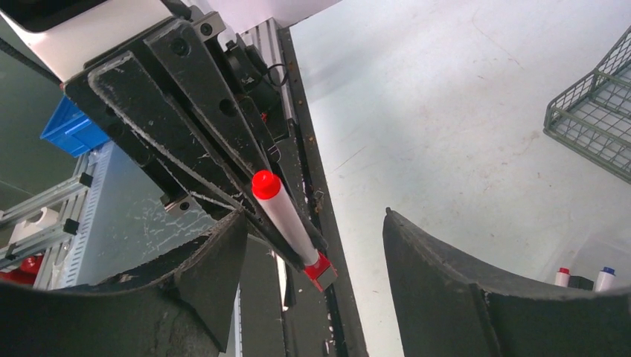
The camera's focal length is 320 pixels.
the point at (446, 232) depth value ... 37 centimeters
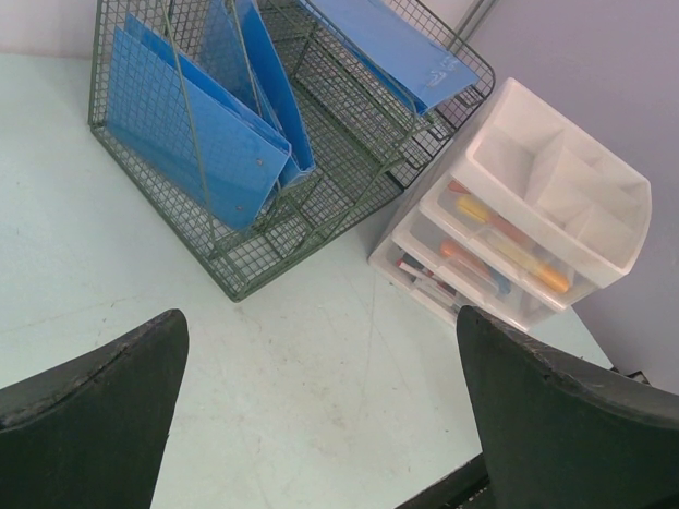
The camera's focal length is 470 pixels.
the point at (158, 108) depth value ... 52 centimeters
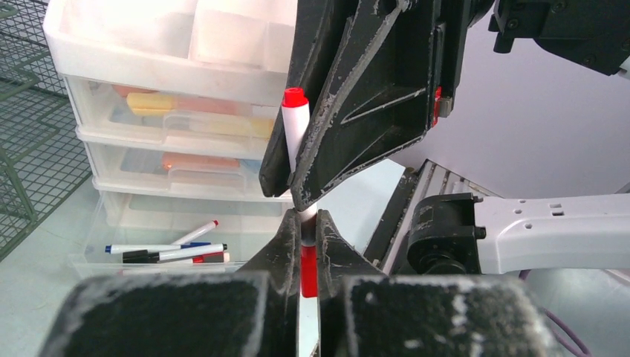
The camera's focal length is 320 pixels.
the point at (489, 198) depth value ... 32 centimeters
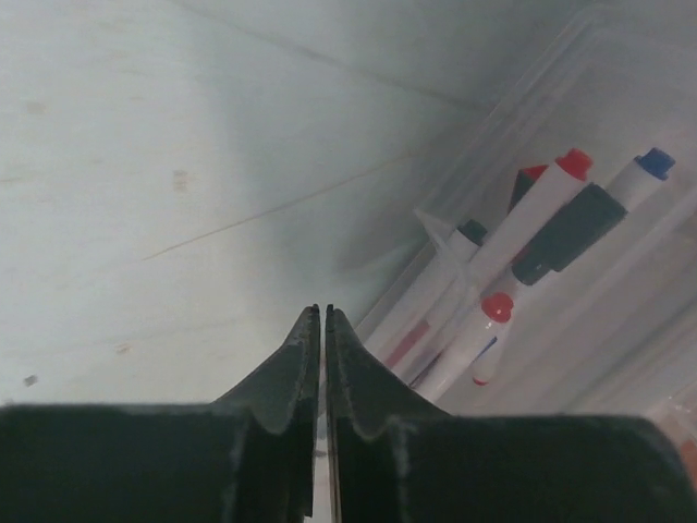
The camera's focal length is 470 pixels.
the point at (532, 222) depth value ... 13 centimeters
